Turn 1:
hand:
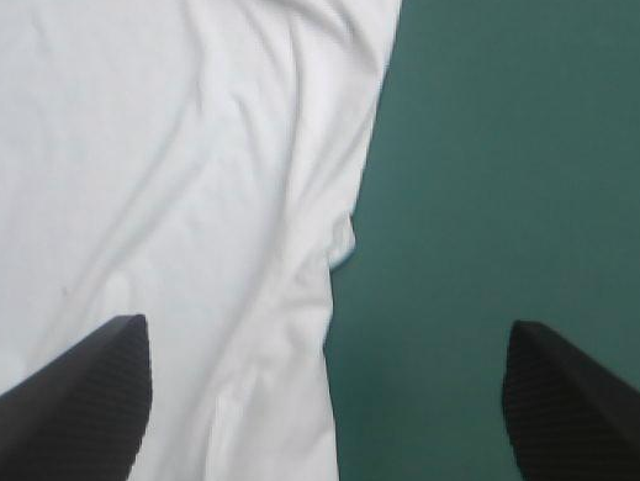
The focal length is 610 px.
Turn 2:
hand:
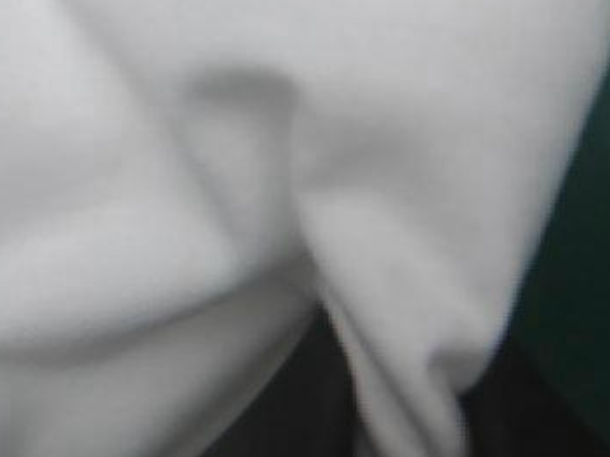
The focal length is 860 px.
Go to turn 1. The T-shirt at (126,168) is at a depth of 41cm.
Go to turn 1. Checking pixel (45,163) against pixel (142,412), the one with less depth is pixel (142,412).
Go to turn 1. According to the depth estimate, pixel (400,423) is 38cm from the camera.
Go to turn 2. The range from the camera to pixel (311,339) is 11cm.
